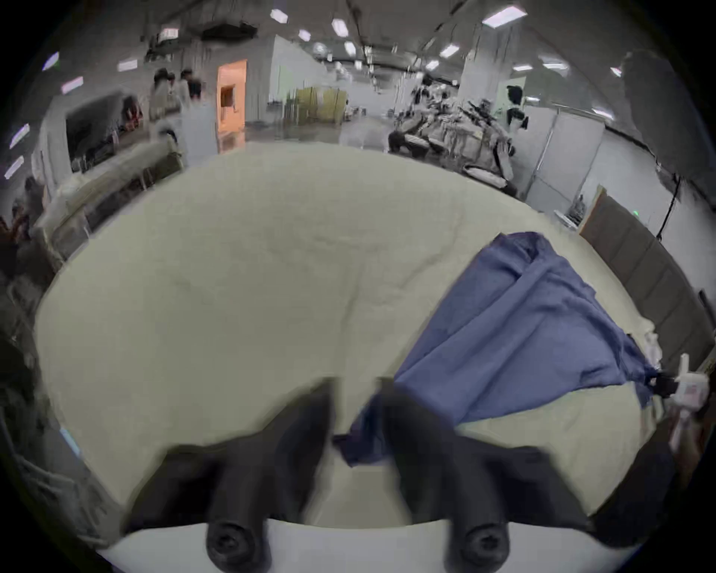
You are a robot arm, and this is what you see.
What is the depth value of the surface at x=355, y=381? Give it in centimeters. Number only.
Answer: 15.9
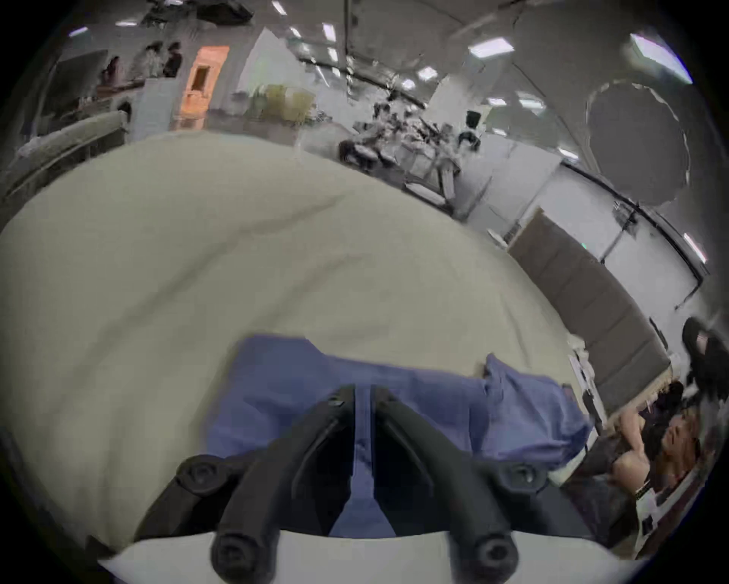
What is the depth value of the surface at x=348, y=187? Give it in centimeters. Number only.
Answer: 58.7
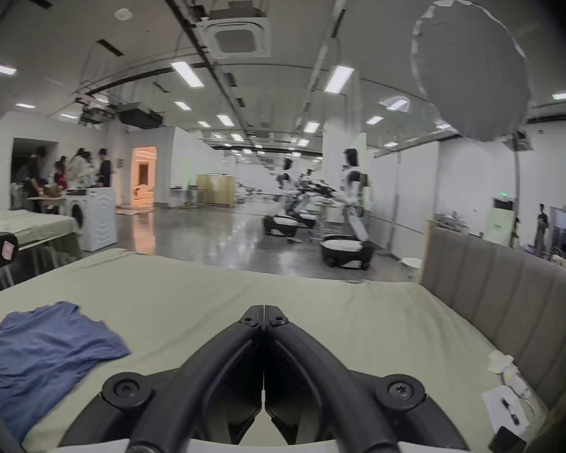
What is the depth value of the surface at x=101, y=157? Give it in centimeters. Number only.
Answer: 284.8
